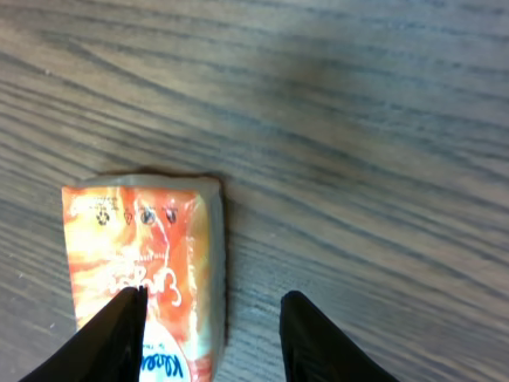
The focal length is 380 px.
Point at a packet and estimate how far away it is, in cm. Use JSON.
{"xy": [142, 219], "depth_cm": 12.2}
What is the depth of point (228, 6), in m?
0.13
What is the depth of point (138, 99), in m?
0.14
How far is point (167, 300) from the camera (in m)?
0.12
